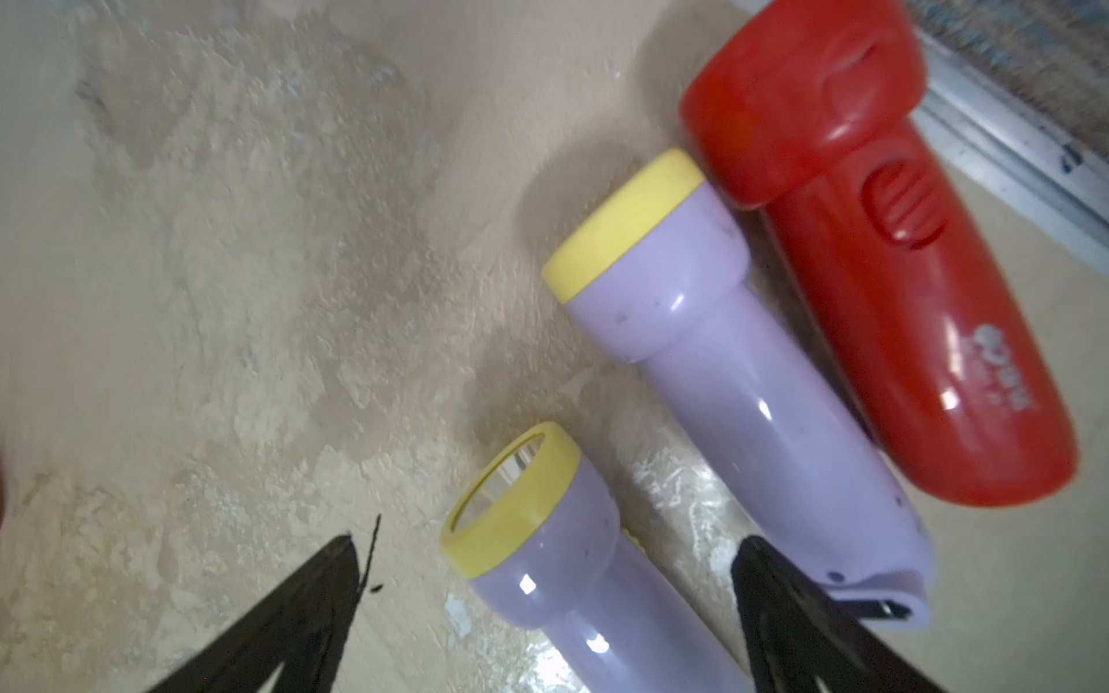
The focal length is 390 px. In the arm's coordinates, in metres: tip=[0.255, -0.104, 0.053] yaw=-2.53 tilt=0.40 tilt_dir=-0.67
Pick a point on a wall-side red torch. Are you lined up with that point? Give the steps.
Wall-side red torch: pixel (900, 300)
Going straight down, the gripper lands at: (550, 562)
Offset right in the picture ≈ 0.079 m
Offset up in the picture ≈ 0.061 m
Picture right, in the arm's axes = (cos(yaw), sin(yaw)) = (cos(-2.53), sin(-2.53)) = (-0.819, -0.574)
Picture up, in the arm's axes = (-sin(yaw), cos(yaw)) = (0.574, -0.819)
Move = offset right × picture right + offset up × picture up = 0.079 × (-0.819, -0.574) + 0.061 × (0.574, -0.819) = (-0.030, -0.095) m
Target = tip + move = (0.255, -0.104) + (-0.030, -0.095) = (0.225, -0.199) m
Length of the move = √((-0.030)² + (-0.095)²) = 0.100 m
Lined up (within 0.02 m)? 0.100 ≥ 0.02, so no
